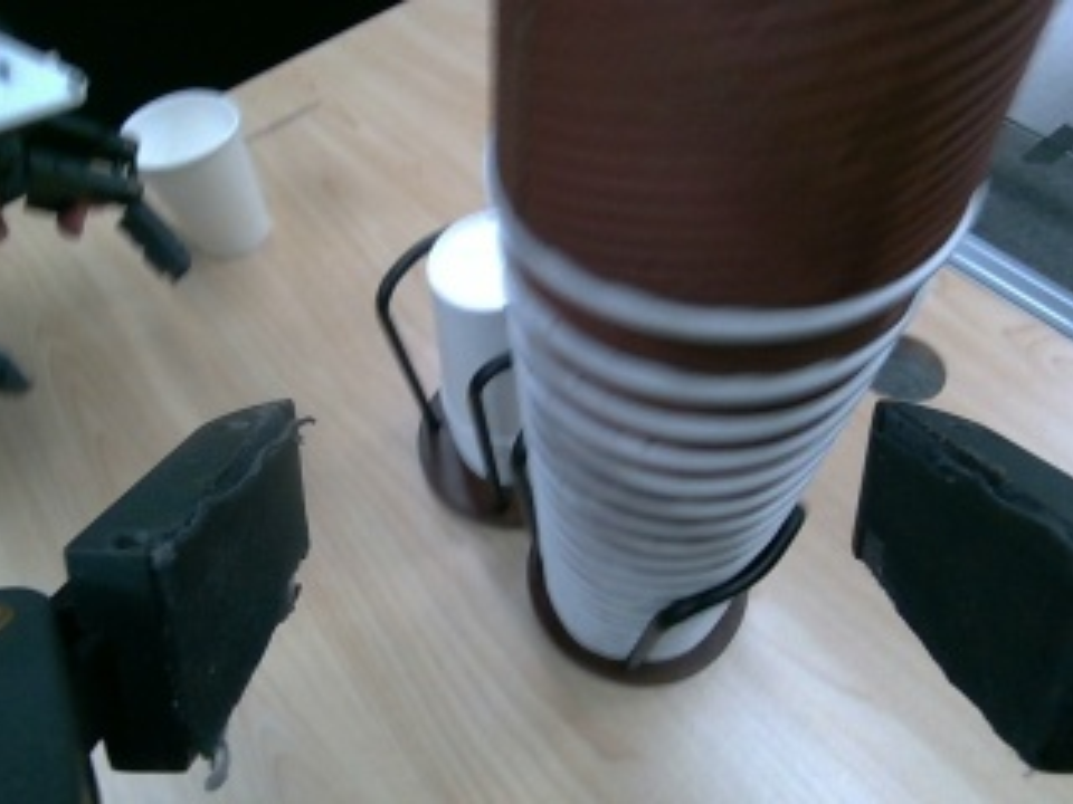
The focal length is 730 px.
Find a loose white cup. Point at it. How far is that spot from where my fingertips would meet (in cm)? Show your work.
Where the fingertips would meet: at (578, 457), depth: about 11.2 cm
Loose white cup: at (199, 162), depth: about 45.7 cm
Forward = object depth - fingertip depth = 45.7 - 11.2 = 34.5 cm
Right of the fingertips: about -21.1 cm
Down from the fingertips: about -16.1 cm
Total distance = sqrt(forward^2 + right^2 + down^2) = sqrt(34.5^2 + (-21.1)^2 + (-16.1)^2) = 43.5 cm
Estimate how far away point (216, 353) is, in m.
0.472
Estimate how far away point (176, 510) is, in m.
0.069
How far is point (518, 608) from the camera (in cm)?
36.6
